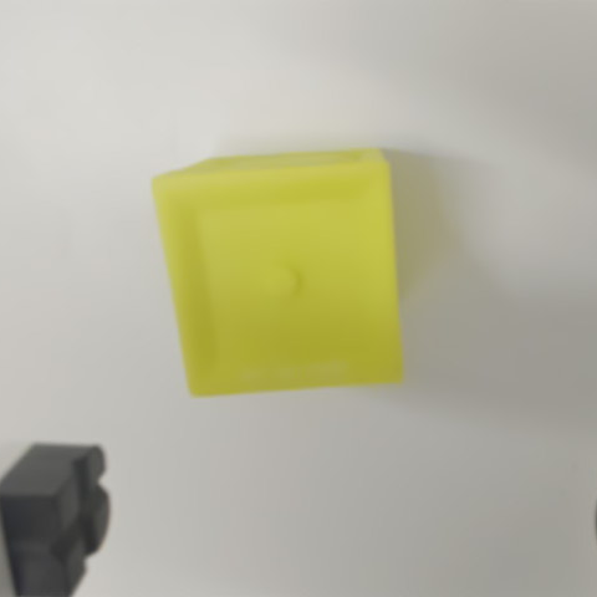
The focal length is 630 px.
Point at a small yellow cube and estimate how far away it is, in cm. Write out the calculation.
Position in the image: (279, 241)
Edges: (172, 279), (394, 264)
Size in pixels = √((394 − 172)² + (279 − 264)²) = 223 px
True size ≈ 5.3 cm
Distance = focal length × true size ÷ size in pixels = 630 × 5.3 ÷ 223 = 15.0 cm
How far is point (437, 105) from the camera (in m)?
0.188
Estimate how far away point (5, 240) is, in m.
0.200
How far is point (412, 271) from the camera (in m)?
0.202
